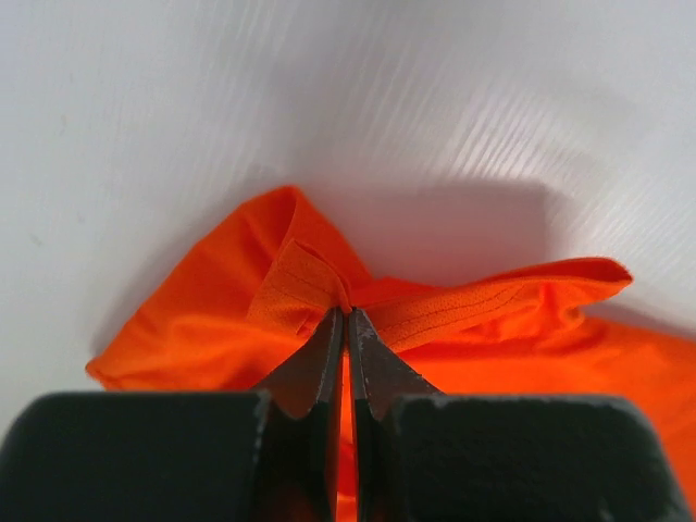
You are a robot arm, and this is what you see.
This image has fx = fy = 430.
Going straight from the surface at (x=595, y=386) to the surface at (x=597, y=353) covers 2.4 centimeters.
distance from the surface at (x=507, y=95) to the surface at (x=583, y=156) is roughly 4.1 centimeters
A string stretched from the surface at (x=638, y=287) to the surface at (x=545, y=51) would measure 11.6 centimeters.
